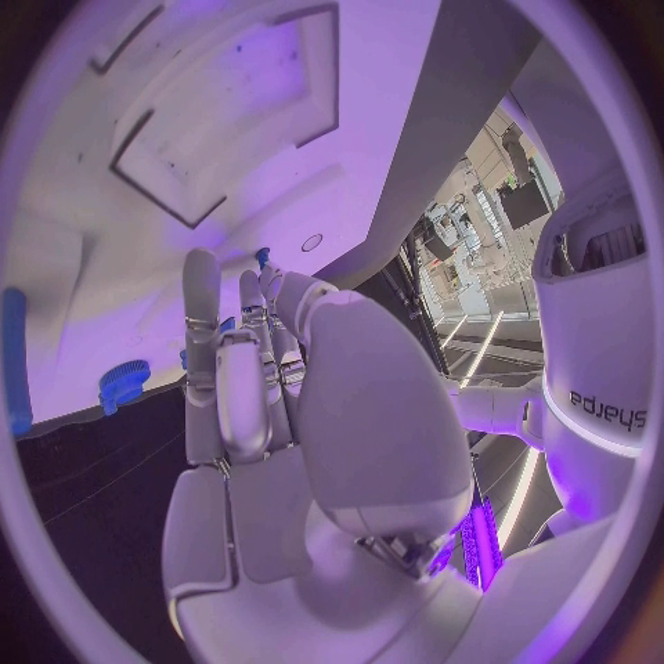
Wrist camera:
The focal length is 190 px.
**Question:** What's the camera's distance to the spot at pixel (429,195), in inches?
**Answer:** It's about 9.8 inches away.

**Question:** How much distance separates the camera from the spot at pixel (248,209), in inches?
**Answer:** About 3.6 inches from the camera.

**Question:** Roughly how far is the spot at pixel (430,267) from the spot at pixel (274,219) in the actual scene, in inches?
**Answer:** My estimate is 142.1 inches.

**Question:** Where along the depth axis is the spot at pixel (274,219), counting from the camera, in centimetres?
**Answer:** Its depth is about 11.3 centimetres.

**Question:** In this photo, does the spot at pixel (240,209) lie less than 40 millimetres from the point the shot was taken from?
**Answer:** No

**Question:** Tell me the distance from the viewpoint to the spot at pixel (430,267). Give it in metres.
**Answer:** Maybe 3.017 metres.

